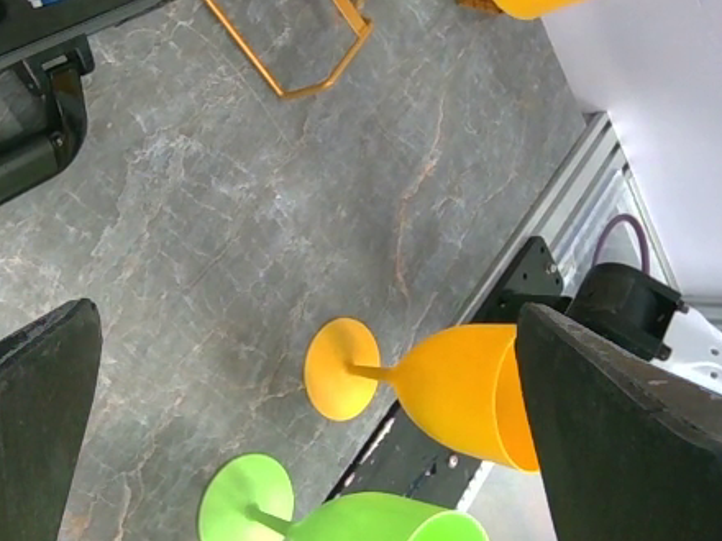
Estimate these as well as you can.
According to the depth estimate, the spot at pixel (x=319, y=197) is 51.8 centimeters from the camera.
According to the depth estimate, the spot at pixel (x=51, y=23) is 32.9 centimeters from the camera.
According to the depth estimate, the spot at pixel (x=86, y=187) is 39.6 centimeters from the camera.
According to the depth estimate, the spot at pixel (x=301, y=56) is 50.6 centimeters from the camera.
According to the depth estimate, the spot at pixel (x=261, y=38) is 48.2 centimeters from the camera.
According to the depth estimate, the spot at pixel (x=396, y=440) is 57.2 centimeters from the camera.
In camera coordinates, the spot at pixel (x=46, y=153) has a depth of 35.7 centimeters.
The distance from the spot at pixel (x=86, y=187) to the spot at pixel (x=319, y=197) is 17.6 centimeters.
